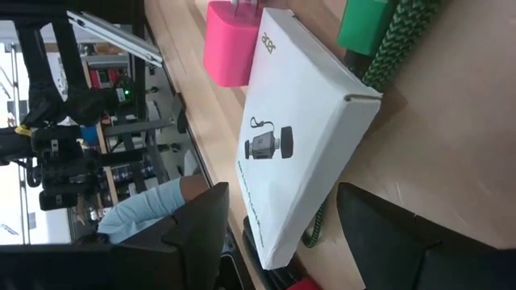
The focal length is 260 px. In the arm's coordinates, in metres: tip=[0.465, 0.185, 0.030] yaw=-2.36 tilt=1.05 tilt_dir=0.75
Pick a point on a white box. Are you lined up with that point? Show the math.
White box: pixel (298, 153)
Where the gripper would land, going straight down: (292, 188)
Gap right in the image ≈ 0.003 m
Gap up in the image ≈ 0.016 m
Image right, in the arm's axes = (cos(yaw), sin(yaw)) = (cos(-2.36), sin(-2.36)) = (-0.710, -0.704)
Image up, in the arm's axes = (-sin(yaw), cos(yaw)) = (0.704, -0.710)
Move = gap right · image right + gap up · image up = 0.003 · (-0.710, -0.704) + 0.016 · (0.704, -0.710) = (0.009, -0.013) m
Target = tip + move = (0.465, 0.185) + (0.009, -0.013) = (0.474, 0.172) m
Length of the move = √(0.009² + (-0.013)²) = 0.016 m
Lined up (within 0.02 m)? 0.016 < 0.02, so yes
